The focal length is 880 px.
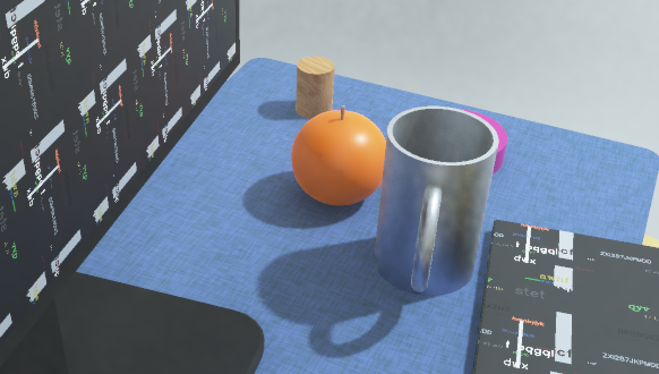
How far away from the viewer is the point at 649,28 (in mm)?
2699

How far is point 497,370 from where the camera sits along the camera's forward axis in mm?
494

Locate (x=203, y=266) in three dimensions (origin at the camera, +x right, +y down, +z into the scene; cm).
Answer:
(-8.2, 5.2, 56.7)

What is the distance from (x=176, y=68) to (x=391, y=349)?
0.20 metres

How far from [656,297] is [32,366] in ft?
1.21

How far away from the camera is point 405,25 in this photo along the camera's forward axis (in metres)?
2.65

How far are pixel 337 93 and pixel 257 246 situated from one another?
0.22 m

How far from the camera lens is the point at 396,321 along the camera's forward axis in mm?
536

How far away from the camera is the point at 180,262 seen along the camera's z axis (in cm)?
56.9

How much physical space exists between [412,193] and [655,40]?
234.5cm

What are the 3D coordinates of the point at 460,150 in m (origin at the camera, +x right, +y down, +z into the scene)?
(0.082, -0.023, 0.560)

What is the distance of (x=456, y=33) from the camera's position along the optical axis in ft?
8.59

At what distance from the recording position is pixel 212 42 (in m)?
0.55

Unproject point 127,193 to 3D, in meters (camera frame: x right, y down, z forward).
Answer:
(-0.109, 0.003, 0.474)

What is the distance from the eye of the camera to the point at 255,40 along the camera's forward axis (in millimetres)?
2526

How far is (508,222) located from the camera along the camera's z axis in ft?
1.99
